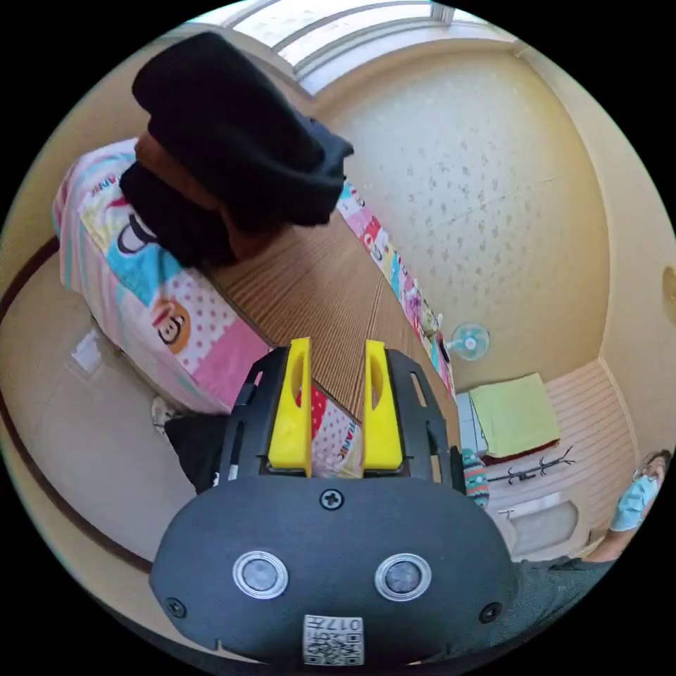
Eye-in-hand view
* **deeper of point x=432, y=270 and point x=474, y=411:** Point x=474, y=411
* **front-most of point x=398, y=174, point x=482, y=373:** Point x=398, y=174
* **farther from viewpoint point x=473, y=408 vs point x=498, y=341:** Point x=473, y=408
